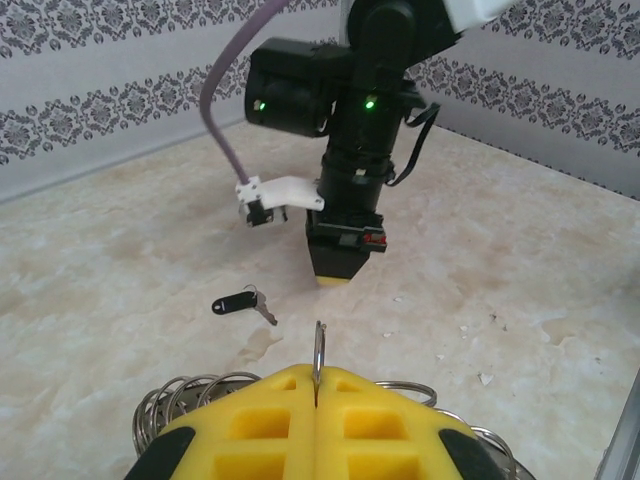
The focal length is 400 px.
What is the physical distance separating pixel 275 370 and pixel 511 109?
676mm

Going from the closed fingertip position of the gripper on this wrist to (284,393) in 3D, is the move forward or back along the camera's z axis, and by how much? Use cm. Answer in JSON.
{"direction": "back", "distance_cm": 1.7}

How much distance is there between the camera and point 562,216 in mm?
566

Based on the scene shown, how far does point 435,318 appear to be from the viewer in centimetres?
41.6

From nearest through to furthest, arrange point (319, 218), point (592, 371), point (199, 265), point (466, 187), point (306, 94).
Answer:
point (306, 94) < point (319, 218) < point (592, 371) < point (199, 265) < point (466, 187)

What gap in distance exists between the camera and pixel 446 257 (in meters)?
0.491

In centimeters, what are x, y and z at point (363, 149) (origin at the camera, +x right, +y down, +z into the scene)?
(3.9, -7.4, 31.0)

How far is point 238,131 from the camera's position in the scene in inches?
29.33

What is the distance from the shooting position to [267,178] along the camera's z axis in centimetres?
61.8

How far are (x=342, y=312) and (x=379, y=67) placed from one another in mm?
247

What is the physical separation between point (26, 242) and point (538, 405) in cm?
59.3

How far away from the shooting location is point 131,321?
0.401 m

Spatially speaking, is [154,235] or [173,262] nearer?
[173,262]

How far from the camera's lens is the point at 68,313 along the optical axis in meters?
0.405

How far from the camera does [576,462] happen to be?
1.012ft

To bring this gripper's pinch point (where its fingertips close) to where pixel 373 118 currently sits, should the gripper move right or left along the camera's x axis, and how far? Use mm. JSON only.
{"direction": "right", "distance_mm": 44}

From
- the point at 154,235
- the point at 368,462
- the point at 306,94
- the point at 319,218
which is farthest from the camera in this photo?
the point at 154,235

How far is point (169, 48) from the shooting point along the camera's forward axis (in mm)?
654

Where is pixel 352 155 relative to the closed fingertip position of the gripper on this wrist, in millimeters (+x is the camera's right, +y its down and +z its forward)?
(31, -105, 222)

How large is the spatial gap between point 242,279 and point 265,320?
0.066m

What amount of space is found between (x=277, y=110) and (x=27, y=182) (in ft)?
1.595

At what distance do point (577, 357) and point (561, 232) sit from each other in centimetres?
21.5

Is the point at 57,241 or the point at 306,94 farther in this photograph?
the point at 57,241

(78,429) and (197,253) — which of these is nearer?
(78,429)

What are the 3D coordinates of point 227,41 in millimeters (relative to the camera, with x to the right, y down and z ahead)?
(-159, -374, 724)

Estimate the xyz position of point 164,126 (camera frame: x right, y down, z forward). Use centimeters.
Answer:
(-27.0, -21.2, 71.1)

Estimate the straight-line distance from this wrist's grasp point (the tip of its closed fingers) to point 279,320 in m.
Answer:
0.319
